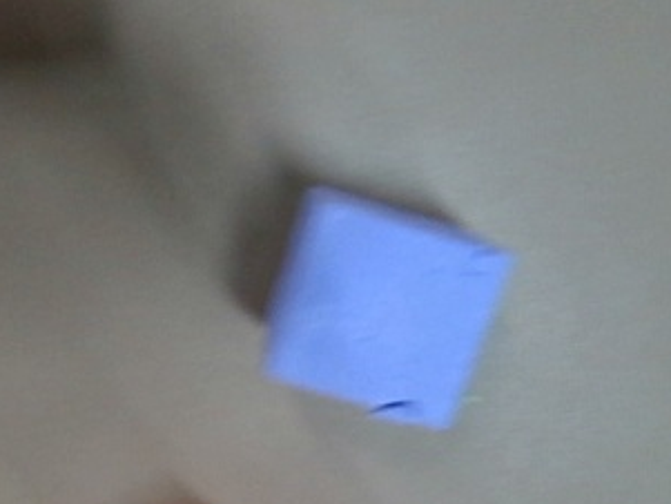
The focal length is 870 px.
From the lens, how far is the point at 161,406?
13.02 inches

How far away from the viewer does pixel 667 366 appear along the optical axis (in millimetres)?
345

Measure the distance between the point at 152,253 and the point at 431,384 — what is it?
116 mm

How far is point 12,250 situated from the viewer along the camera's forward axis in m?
0.316

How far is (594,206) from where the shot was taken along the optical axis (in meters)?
0.333

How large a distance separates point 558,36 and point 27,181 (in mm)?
200

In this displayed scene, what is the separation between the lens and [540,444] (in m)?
0.346

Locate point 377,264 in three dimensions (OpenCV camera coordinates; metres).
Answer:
(0.012, 0.004, 0.270)

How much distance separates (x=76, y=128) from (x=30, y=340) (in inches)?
3.30

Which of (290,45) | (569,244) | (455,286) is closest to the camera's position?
(455,286)

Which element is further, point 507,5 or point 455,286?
point 507,5

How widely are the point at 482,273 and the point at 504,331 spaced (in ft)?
0.236

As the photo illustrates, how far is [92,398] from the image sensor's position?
0.327m

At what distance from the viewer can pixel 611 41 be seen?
0.325 metres

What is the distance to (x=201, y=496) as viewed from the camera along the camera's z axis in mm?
338

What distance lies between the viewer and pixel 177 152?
0.317 metres

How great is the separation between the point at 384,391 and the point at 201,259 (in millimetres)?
91

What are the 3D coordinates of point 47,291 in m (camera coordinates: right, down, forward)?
(-0.110, 0.015, 0.319)

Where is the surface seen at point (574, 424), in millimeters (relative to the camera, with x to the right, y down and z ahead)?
(91, 67, 346)

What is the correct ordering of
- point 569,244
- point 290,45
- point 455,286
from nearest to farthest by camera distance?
point 455,286, point 290,45, point 569,244

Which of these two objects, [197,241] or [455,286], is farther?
[197,241]

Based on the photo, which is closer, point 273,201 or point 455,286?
point 455,286

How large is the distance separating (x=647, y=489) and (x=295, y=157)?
0.621 ft
